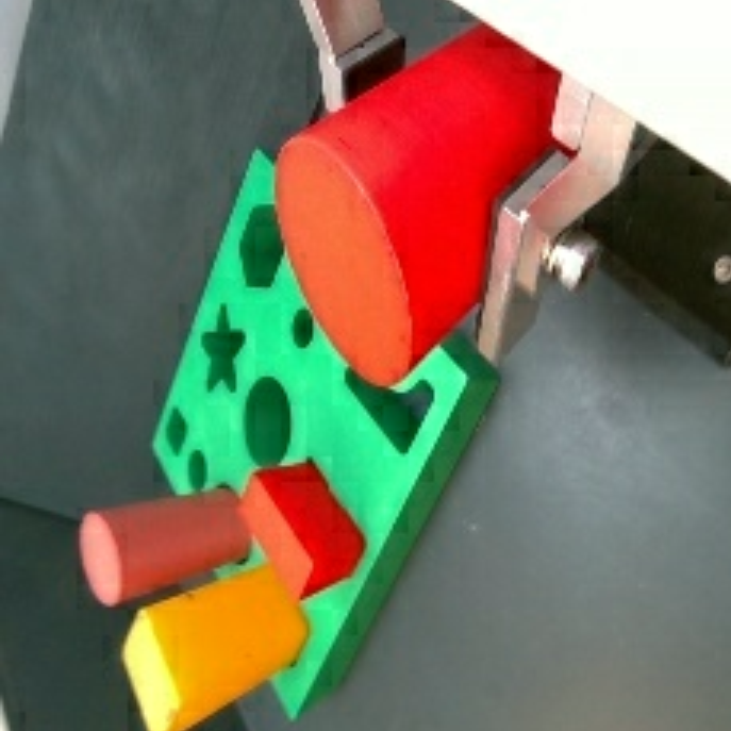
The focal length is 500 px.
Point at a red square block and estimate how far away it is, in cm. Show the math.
Position in the image: (295, 515)
Edge pixels: (265, 548), (337, 500)
Size in pixels = sqrt((337 - 265)^2 + (548 - 500)^2) = 87 px
Physical size ≈ 5.2 cm
Distance from the camera = focal length * physical size / size in pixels = 500 * 5.2 / 87 = 29.9 cm
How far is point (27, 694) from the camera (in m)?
0.397
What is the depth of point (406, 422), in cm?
34.9
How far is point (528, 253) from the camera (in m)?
0.110
